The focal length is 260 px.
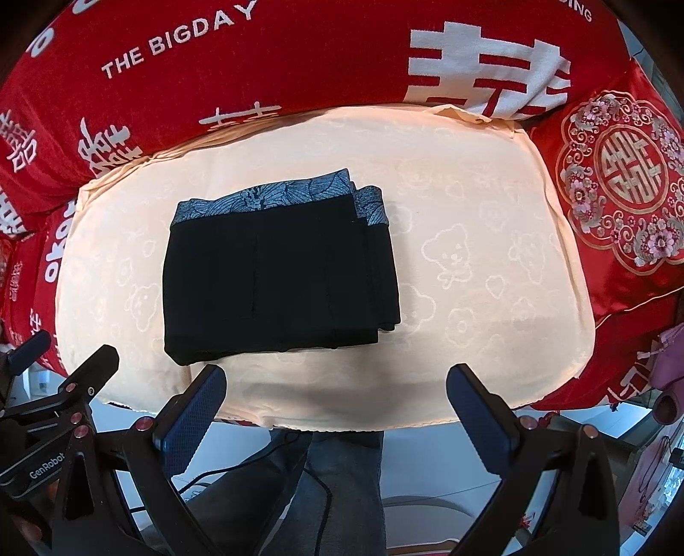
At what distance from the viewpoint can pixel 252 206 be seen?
300 mm

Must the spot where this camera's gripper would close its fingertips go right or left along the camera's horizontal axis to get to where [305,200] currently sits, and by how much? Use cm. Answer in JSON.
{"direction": "left", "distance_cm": 3.9}

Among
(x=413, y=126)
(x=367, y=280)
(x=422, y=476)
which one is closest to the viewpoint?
(x=367, y=280)

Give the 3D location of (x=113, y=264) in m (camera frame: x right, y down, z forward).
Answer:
(-0.467, -0.051, 0.395)

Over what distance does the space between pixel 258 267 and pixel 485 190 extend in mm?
354

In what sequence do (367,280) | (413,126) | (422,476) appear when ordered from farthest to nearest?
1. (422,476)
2. (413,126)
3. (367,280)

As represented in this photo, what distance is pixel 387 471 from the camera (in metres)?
0.756

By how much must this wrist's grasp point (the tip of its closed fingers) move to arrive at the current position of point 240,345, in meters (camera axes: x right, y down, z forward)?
(-0.113, 0.028, 0.154)

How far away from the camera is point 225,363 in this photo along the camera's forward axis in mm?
345

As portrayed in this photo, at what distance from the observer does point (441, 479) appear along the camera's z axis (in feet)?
2.407

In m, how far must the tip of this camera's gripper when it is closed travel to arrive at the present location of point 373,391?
0.222

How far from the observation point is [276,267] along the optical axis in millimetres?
285

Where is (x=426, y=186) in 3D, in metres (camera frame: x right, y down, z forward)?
(0.131, -0.153, 0.356)

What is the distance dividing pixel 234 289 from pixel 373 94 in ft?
1.236

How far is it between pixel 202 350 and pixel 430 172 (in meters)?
0.409

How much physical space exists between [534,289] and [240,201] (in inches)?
16.99

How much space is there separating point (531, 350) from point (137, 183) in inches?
31.90

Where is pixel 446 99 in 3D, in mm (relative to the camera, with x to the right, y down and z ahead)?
(189, -333, 345)

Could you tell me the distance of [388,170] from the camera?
367 millimetres

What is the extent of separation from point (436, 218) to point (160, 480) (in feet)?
1.263

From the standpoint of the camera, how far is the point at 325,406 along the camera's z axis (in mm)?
333

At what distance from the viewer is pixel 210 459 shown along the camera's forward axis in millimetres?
817

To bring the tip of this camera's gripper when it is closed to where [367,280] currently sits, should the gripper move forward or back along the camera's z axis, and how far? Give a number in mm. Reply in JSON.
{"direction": "forward", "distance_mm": 140}

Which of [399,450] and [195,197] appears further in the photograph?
[399,450]

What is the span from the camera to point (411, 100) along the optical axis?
361 millimetres

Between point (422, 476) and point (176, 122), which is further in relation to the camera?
point (422, 476)
